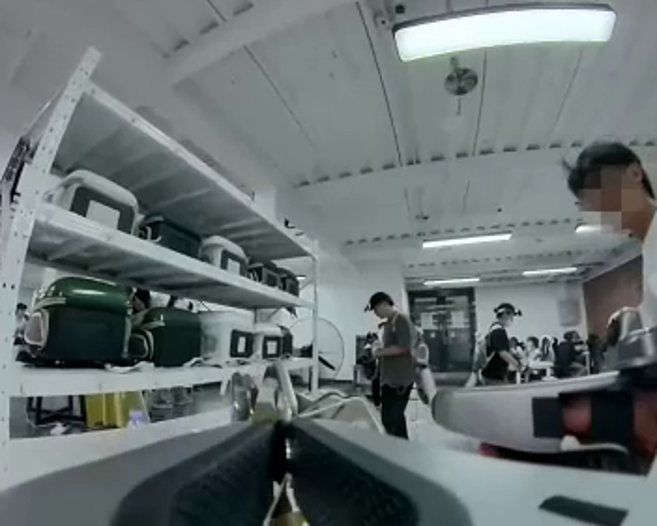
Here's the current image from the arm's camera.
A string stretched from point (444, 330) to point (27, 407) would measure 20.3ft.
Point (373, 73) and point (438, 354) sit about 16.2ft from each other.
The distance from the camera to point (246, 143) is 7.6ft.
